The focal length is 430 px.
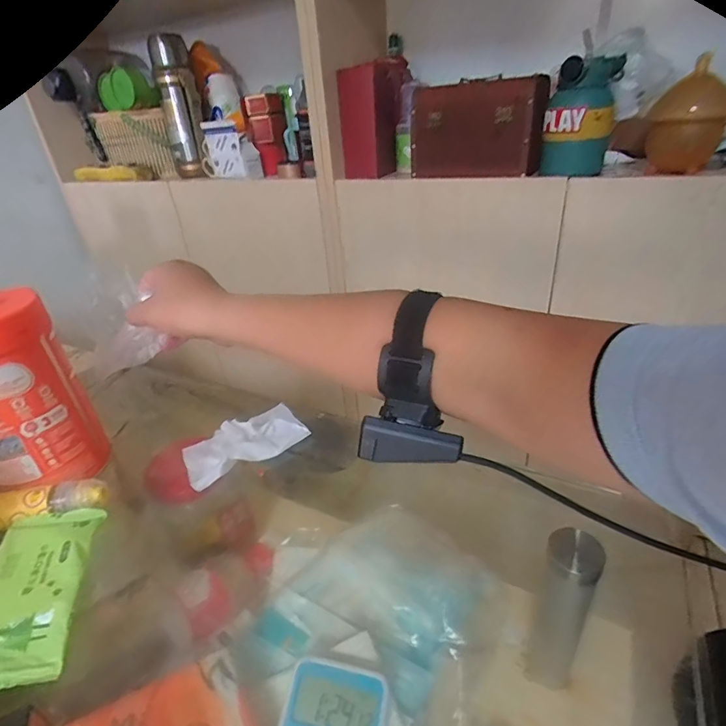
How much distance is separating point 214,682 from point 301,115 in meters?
0.86

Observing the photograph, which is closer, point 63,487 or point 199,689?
point 199,689

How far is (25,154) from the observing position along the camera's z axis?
1130 millimetres

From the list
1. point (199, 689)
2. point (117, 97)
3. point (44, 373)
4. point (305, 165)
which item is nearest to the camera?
point (199, 689)

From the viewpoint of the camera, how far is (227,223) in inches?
40.09

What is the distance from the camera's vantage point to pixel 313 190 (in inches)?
33.49

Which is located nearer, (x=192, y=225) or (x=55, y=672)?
(x=55, y=672)

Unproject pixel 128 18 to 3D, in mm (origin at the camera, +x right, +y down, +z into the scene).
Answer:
(-725, -1063, 1341)

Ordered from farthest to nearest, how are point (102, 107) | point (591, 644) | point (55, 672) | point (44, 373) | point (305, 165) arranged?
point (102, 107), point (305, 165), point (591, 644), point (44, 373), point (55, 672)

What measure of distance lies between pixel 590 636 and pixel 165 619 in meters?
0.43

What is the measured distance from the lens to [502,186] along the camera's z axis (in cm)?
71.2

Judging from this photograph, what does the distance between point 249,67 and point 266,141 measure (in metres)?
0.41

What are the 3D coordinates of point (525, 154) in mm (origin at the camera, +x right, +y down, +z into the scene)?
(265, -340, 708)

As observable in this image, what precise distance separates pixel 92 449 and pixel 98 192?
0.94 meters

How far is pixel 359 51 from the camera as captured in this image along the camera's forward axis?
84.9 cm

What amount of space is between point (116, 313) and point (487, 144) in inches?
24.84

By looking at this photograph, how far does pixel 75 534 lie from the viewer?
13.63 inches

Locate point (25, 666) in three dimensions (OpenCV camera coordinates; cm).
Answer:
(-21.3, 19.1, 27.4)

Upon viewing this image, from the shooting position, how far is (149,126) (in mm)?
1106

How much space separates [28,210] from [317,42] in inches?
37.79

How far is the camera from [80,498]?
1.222 ft

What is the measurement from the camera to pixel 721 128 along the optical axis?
0.64m

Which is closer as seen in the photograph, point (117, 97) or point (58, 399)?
point (58, 399)
